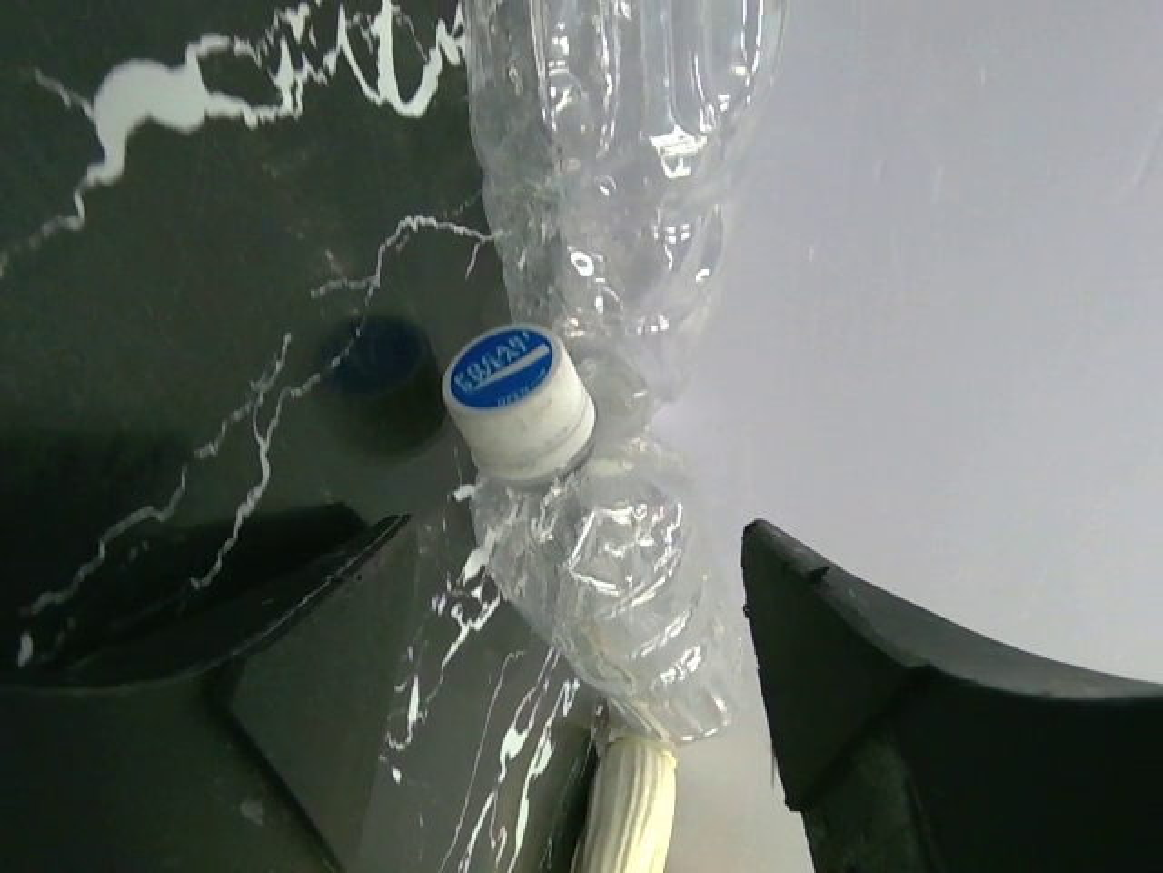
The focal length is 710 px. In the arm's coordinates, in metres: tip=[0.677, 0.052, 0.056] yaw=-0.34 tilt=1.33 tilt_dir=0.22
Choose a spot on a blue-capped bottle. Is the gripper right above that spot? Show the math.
Blue-capped bottle: pixel (515, 404)
Going straight down, the gripper lands at: (404, 510)
Error right in the picture ~ 0.005 m
Error up in the picture ~ 0.026 m
Picture right, in the arm's axes = (cos(yaw), sin(yaw)) = (cos(-0.34), sin(-0.34)) = (0.943, -0.333)
Picture up, in the arm's axes = (-sin(yaw), cos(yaw)) = (0.333, 0.943)
Move = error right * picture right + error up * picture up = 0.005 * (0.943, -0.333) + 0.026 * (0.333, 0.943) = (0.013, 0.023) m
Goal = tip + move = (0.677, 0.052) + (0.013, 0.023) = (0.690, 0.075) m
Length of the move = sqrt(0.013**2 + 0.023**2) = 0.026 m
Lined up (within 0.02 m)? 0.026 >= 0.02, so no
